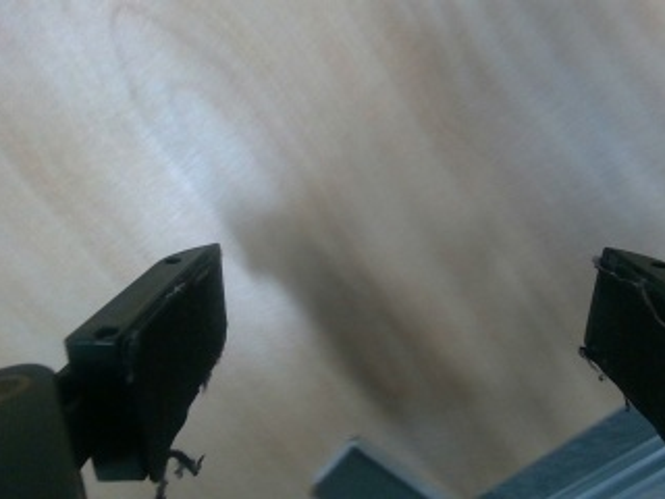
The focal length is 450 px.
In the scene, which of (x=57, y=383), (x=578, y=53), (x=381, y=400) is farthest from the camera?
(x=381, y=400)

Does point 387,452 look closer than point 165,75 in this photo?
No

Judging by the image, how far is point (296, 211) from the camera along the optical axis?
123 millimetres

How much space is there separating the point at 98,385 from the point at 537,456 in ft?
0.424

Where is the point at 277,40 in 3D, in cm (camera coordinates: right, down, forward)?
(-1.4, -5.2, 11.4)

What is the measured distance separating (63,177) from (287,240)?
0.060 m

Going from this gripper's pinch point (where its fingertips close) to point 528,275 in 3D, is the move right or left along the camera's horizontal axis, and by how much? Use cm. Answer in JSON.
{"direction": "right", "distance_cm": 4.0}

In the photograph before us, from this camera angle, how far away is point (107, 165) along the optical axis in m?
0.121

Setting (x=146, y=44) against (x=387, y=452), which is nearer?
(x=146, y=44)

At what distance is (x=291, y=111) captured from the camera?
11.7cm

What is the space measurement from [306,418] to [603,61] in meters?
0.129

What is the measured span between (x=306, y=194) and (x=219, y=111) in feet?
0.100

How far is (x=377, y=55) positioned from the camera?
11.4 centimetres

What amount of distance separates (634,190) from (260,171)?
102 mm

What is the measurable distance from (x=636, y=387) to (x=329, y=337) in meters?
0.077

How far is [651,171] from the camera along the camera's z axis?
4.64 inches

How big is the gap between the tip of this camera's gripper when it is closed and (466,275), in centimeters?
2.6

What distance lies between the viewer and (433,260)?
0.409ft

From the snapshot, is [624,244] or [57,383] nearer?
[57,383]

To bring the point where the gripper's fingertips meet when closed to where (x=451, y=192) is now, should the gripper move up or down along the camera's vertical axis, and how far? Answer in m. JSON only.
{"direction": "up", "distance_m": 0.022}

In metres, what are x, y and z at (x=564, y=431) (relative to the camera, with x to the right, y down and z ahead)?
(0.072, 0.057, 0.135)

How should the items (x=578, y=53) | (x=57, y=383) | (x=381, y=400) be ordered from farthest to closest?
(x=381, y=400) > (x=578, y=53) > (x=57, y=383)

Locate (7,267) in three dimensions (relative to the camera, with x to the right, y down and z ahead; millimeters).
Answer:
(-88, 5, 128)

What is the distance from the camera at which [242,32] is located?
113 mm

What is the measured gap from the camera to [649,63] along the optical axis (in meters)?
0.112

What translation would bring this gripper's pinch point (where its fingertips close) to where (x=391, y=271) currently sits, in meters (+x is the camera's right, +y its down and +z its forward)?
(0.001, 0.000, 0.014)

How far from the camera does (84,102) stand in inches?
4.64
